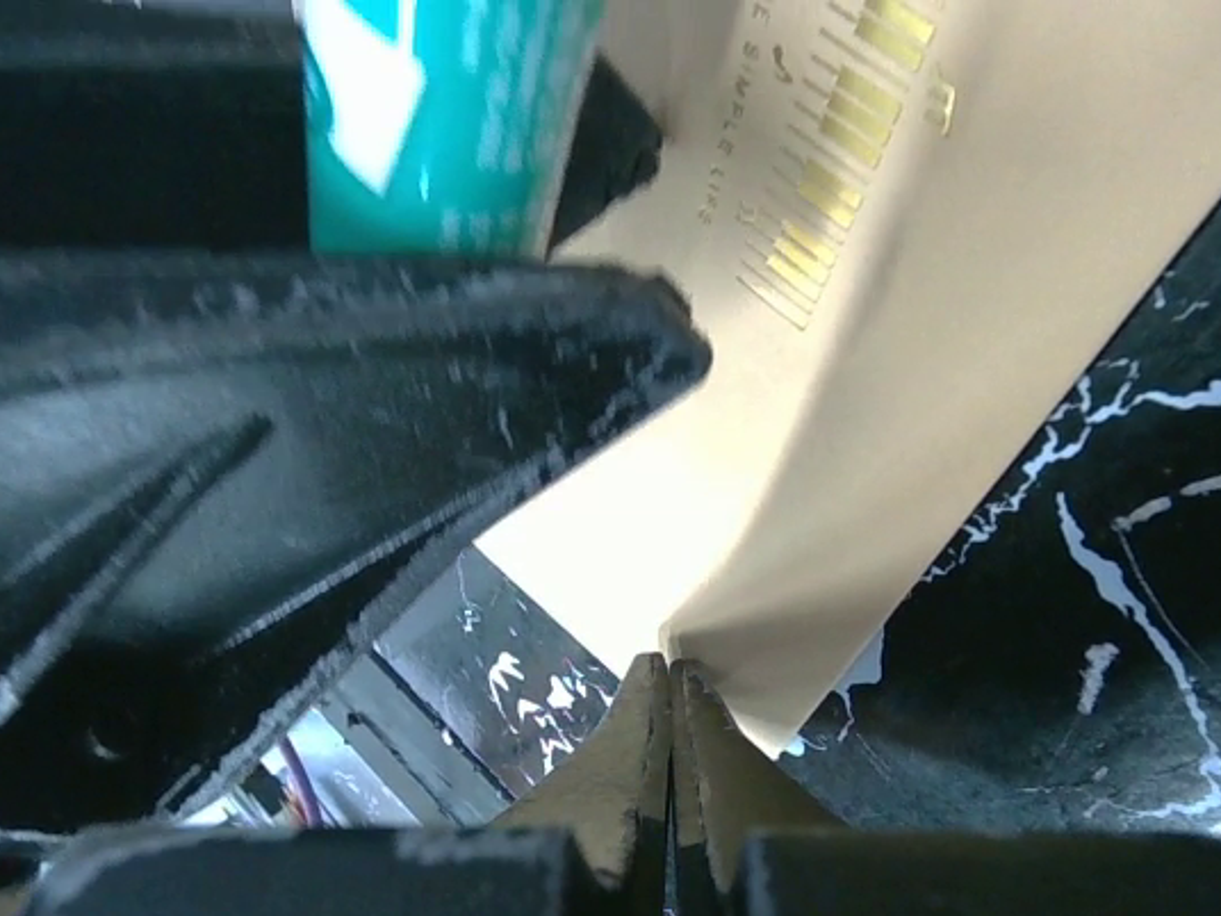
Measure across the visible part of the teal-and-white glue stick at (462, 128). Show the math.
True size ≈ 1.9 cm
Endpoints: (308, 128), (572, 128)
Apparent size = 572 - 308 = 264 px
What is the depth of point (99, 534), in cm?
7.3
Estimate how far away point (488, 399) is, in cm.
7.3
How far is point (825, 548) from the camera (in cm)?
10.9
